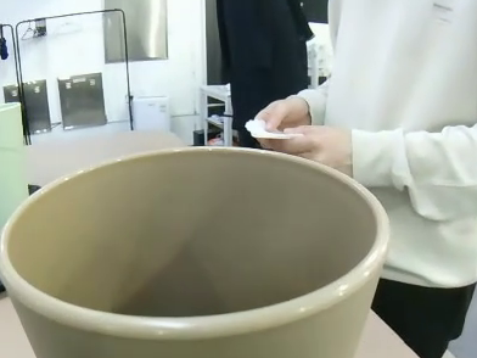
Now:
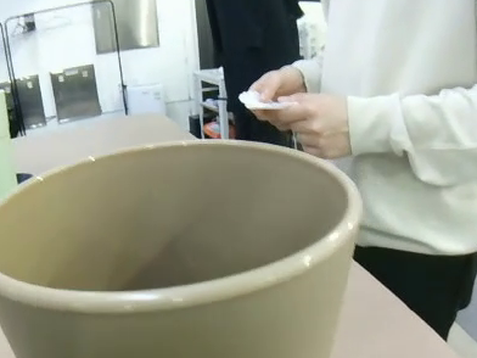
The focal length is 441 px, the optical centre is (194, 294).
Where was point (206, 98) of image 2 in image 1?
[211, 113]
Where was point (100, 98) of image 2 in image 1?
[106, 107]
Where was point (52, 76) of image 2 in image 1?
[60, 82]
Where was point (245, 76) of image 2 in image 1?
[252, 98]
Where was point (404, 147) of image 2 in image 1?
[405, 183]
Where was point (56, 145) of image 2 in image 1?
[64, 157]
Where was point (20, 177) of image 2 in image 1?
[31, 188]
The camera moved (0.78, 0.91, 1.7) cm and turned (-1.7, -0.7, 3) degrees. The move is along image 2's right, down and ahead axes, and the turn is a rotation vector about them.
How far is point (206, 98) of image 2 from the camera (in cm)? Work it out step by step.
Match in image 1: (211, 113)
Lens distortion: too large to triangulate
Depth ≈ 360.5 cm
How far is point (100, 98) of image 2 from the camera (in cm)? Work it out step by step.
Match in image 1: (106, 107)
Lens distortion: too large to triangulate
Depth ≈ 389.4 cm
